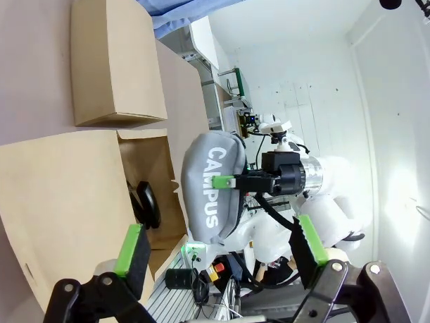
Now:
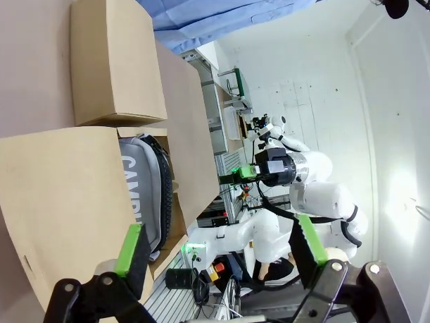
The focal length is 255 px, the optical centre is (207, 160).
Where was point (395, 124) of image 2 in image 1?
[395, 124]
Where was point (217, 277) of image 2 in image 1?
[216, 277]
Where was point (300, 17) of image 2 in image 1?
[300, 17]
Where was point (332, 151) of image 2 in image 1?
[332, 151]
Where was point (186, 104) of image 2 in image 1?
[186, 104]
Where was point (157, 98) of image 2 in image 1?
[158, 98]
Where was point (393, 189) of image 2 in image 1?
[393, 189]
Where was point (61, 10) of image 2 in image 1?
[61, 10]
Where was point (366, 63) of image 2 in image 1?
[366, 62]
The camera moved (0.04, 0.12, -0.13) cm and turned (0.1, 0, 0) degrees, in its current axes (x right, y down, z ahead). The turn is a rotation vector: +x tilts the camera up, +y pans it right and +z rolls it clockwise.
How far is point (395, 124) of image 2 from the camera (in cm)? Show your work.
Same point in image 1: (395, 124)
Lens distortion: too large to triangulate
Estimated depth ≈ 231.5 cm
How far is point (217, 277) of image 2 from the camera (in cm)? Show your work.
Same point in image 1: (216, 277)
Lens distortion: too large to triangulate
Estimated depth ≈ 112.1 cm
